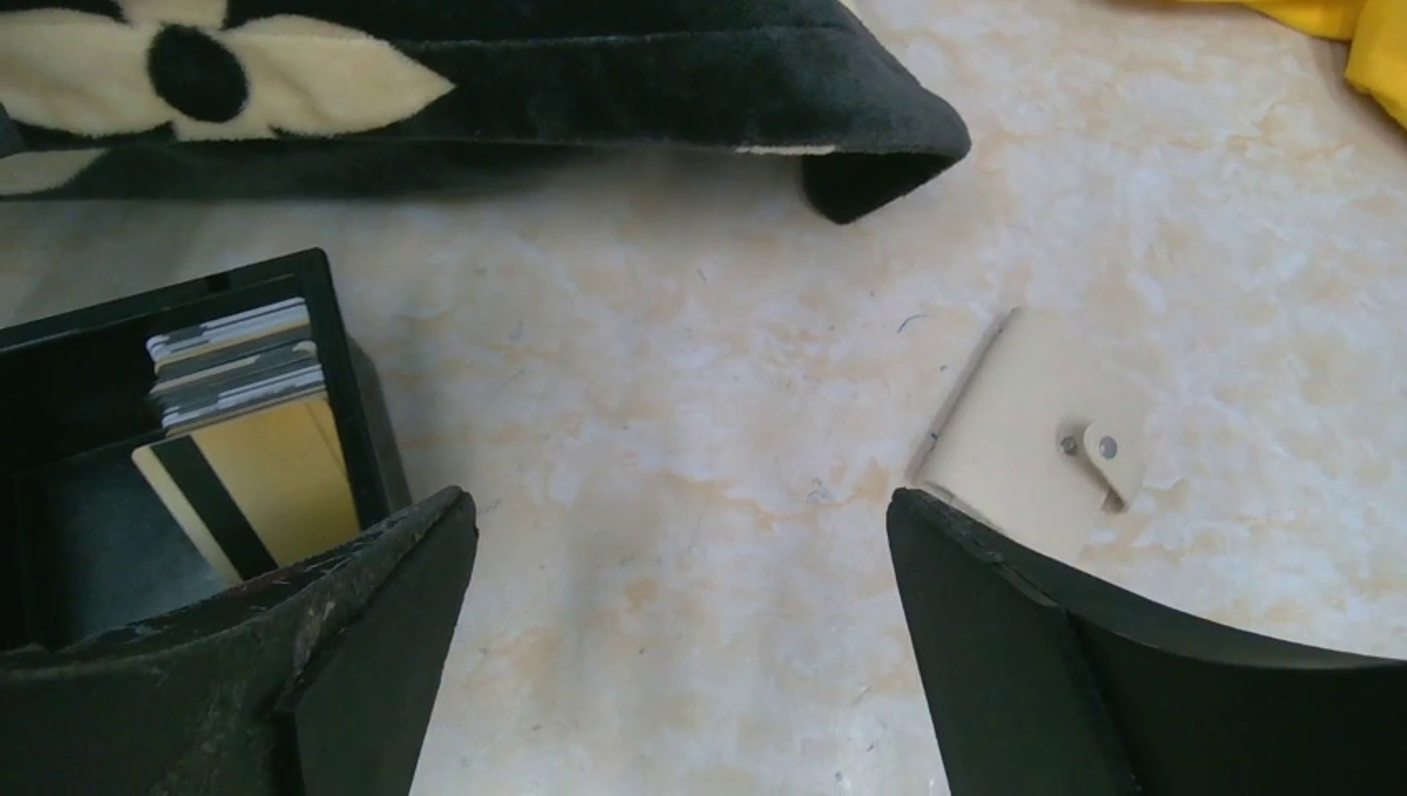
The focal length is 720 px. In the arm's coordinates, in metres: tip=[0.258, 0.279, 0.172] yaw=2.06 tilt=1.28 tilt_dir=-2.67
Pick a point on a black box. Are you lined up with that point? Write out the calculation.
Black box: at (105, 564)
Where the gripper would land if lowered straight down: (668, 607)
Error right in the image ≈ -0.223 m
Error up in the image ≈ 0.012 m
Image right, in the arm's axes = (cos(yaw), sin(yaw)) = (cos(2.06), sin(2.06)) = (-0.470, 0.883)
Image up, in the arm's axes = (-sin(yaw), cos(yaw)) = (-0.883, -0.470)
Move = error right * image right + error up * image up = -0.223 * (-0.470, 0.883) + 0.012 * (-0.883, -0.470) = (0.094, -0.203) m
Target = tip + move = (0.258, 0.279) + (0.094, -0.203) = (0.352, 0.076) m
Length of the move = sqrt(0.094^2 + (-0.203)^2) = 0.224 m
Lined up (within 0.02 m)? 0.224 >= 0.02, so no
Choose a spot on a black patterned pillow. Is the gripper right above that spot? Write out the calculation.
Black patterned pillow: at (178, 98)
Where the gripper would land if lowered straight down: (668, 607)
Error right in the image ≈ -0.179 m
Error up in the image ≈ 0.156 m
Image right, in the arm's axes = (cos(yaw), sin(yaw)) = (cos(2.06), sin(2.06)) = (-0.470, 0.883)
Image up, in the arm's axes = (-sin(yaw), cos(yaw)) = (-0.883, -0.470)
Move = error right * image right + error up * image up = -0.179 * (-0.470, 0.883) + 0.156 * (-0.883, -0.470) = (-0.054, -0.231) m
Target = tip + move = (0.258, 0.279) + (-0.054, -0.231) = (0.204, 0.048) m
Length of the move = sqrt((-0.054)^2 + (-0.231)^2) = 0.237 m
Lined up (within 0.02 m)? 0.237 >= 0.02, so no
